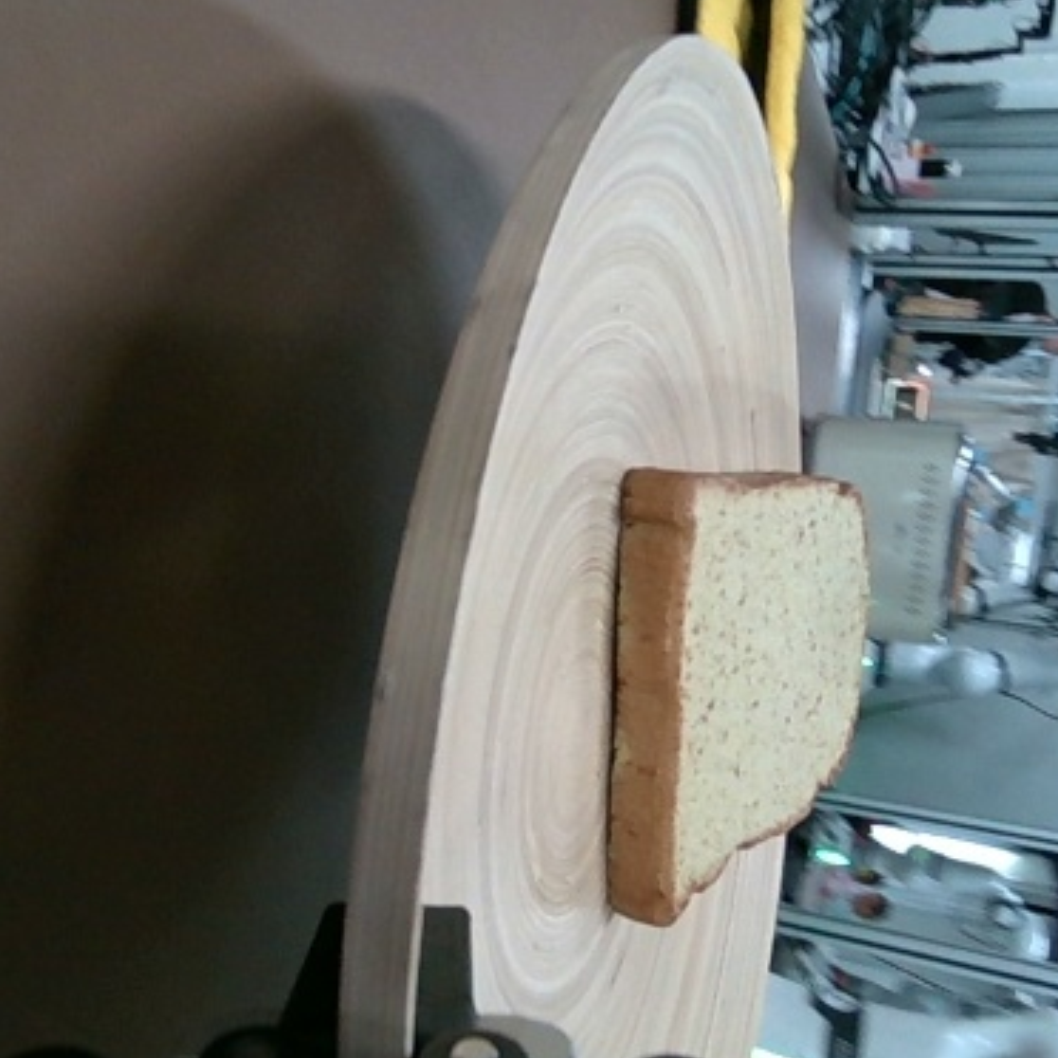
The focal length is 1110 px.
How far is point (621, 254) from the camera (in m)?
0.24
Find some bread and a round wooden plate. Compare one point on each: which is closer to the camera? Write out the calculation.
Bread: pixel (740, 567), depth ≈ 29.8 cm
Round wooden plate: pixel (627, 339), depth ≈ 25.8 cm
Compare the depths: 25.8 < 29.8
Answer: round wooden plate
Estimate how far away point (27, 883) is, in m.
0.15
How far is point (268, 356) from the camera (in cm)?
19.7
